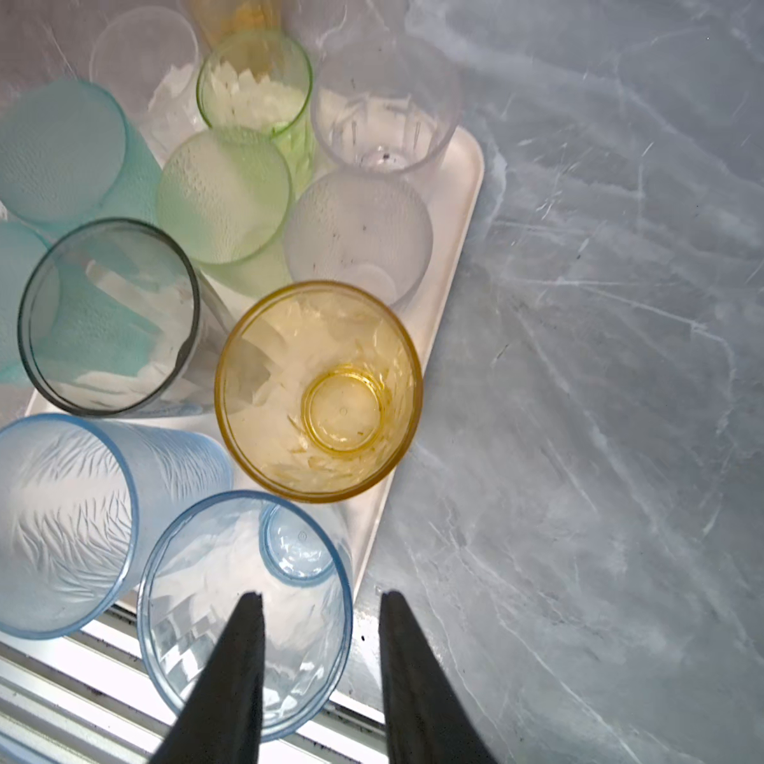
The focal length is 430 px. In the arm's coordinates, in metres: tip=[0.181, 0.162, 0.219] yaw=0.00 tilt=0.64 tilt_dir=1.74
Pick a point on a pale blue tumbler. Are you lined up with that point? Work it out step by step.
Pale blue tumbler: at (35, 547)
Spot straight below the gripper: (363, 499)
Offset right in the picture ≈ -0.155 m
Offset up in the picture ≈ -0.011 m
Picture right, in the arm's axes = (cos(yaw), sin(yaw)) = (cos(0.00), sin(0.00)) = (1.000, 0.000)
Picture up, in the arm's axes = (-sin(yaw), cos(yaw)) = (0.000, 1.000)
Move = offset right · picture right + offset up · picture up = -0.155 · (1.000, 0.000) + (-0.011) · (0.000, 1.000) = (-0.155, -0.011) m
Target = tip + move = (0.181, 0.162) + (-0.155, -0.011) = (0.026, 0.151) m
Distance to move = √((-0.155)² + (-0.011)²) = 0.155 m
Lined up (within 0.02 m)? 0.155 ≥ 0.02, so no
